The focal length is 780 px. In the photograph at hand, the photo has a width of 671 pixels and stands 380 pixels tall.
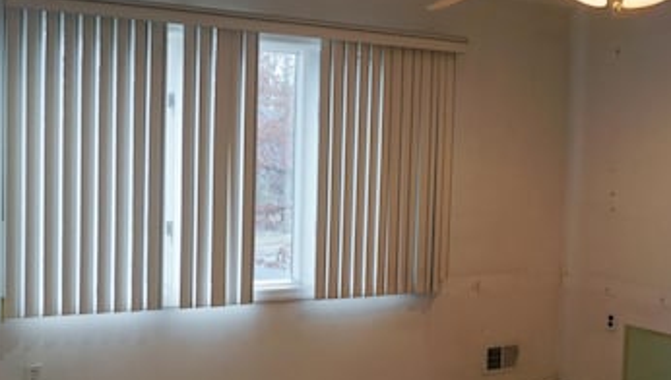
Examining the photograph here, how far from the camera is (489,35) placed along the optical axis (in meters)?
4.73

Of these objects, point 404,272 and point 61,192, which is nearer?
point 61,192

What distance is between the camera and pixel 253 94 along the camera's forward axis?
155 inches

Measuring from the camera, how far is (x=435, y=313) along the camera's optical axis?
15.2 ft

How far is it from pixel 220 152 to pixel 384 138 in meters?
0.96

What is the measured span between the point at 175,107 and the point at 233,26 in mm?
493

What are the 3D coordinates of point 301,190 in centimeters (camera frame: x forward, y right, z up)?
(425, -19, -1)

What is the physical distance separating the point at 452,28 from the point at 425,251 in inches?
51.9

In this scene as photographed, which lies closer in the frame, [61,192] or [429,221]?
[61,192]

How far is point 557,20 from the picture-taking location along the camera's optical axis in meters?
4.97

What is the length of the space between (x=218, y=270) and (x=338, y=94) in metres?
1.14

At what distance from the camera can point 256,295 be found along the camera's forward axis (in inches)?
161

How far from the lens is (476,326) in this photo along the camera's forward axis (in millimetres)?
4773

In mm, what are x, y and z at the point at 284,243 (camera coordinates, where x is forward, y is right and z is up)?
(4268, -283, -295)

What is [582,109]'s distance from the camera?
496 cm

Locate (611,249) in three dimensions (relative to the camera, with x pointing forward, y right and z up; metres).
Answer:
(4.74, 1.70, -0.36)

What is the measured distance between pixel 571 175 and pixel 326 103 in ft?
6.03

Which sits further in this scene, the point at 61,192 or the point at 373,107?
the point at 373,107

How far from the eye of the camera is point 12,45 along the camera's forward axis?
136 inches

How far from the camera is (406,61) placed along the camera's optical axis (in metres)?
4.37

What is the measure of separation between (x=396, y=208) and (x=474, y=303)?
2.84ft
